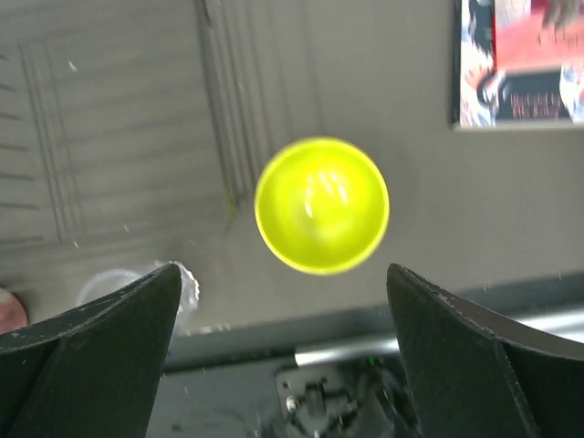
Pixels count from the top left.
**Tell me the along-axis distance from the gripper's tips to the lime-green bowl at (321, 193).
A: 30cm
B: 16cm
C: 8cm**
B: 16cm

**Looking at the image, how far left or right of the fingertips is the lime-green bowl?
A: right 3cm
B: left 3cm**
A: right 3cm

